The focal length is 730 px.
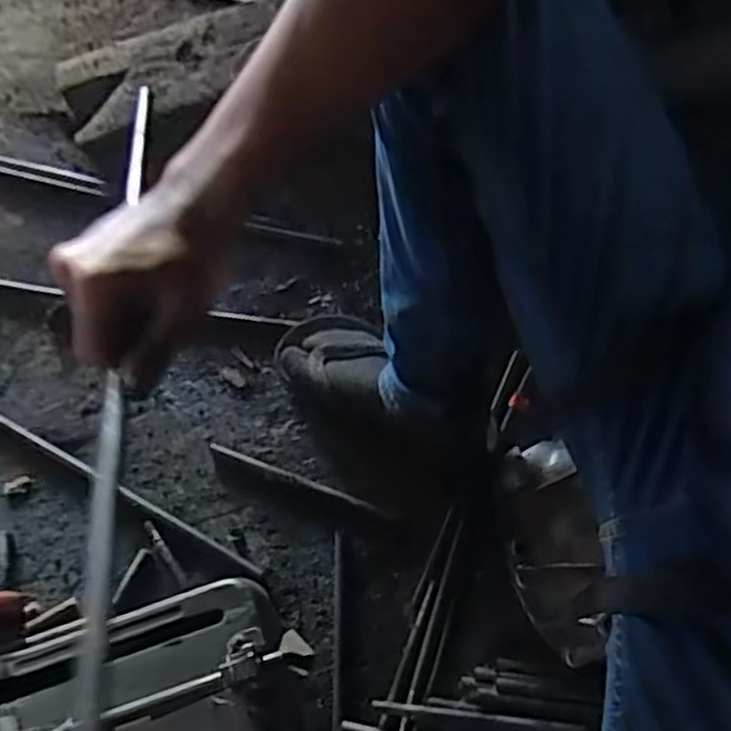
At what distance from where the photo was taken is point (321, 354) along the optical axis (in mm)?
807

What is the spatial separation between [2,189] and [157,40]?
25.3 centimetres

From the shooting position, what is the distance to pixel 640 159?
47.0 centimetres

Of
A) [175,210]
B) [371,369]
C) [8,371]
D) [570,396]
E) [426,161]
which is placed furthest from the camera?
[8,371]

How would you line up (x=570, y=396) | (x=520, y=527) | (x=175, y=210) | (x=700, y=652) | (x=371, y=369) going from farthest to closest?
(x=371, y=369), (x=520, y=527), (x=570, y=396), (x=175, y=210), (x=700, y=652)

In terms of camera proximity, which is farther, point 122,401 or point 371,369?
point 371,369

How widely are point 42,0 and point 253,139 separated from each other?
805 millimetres

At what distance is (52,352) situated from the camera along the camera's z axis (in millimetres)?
888

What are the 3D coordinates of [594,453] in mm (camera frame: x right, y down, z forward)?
(156, 61, 479)

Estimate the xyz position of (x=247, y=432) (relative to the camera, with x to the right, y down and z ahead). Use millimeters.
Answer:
(-126, 80, 829)

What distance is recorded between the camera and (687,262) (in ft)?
1.536

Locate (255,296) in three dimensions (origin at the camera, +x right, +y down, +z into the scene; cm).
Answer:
(-12.1, -7.1, 88.8)

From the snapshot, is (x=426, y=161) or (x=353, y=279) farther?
(x=353, y=279)

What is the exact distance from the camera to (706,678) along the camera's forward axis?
0.367 meters

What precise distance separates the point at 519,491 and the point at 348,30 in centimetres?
45.3

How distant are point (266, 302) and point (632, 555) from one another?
1.830 feet

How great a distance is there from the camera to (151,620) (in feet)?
2.265

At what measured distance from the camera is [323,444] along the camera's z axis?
2.662ft

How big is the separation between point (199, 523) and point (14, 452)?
0.214 m

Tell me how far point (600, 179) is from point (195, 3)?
776 mm

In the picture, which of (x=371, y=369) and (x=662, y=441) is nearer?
(x=662, y=441)

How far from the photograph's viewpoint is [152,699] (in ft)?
2.061

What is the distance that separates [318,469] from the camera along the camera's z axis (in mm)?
807
